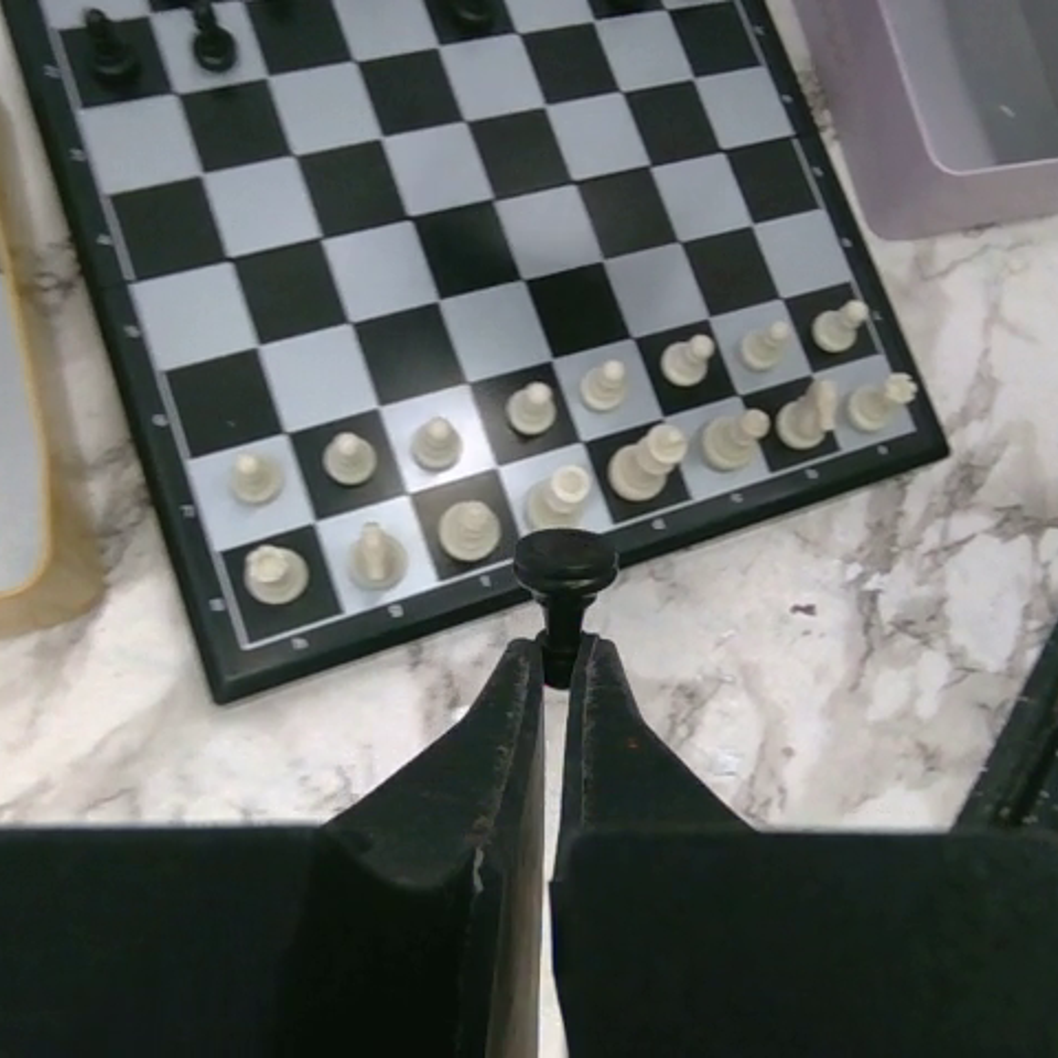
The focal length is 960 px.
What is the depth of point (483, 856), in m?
0.068
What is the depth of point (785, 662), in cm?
35.7
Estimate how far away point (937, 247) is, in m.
0.408
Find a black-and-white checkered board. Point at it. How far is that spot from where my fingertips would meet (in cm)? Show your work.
Where the fingertips would meet: pixel (563, 661), depth ~ 14.9 cm
Black-and-white checkered board: pixel (424, 214), depth ~ 34.0 cm
Forward = object depth - fingertip depth = 34.0 - 14.9 = 19.1 cm
Right of the fingertips ~ -5.9 cm
Down from the fingertips ~ -13.5 cm
Total distance = sqrt(forward**2 + right**2 + down**2) = sqrt(19.1**2 + (-5.9)**2 + (-13.5)**2) = 24.1 cm
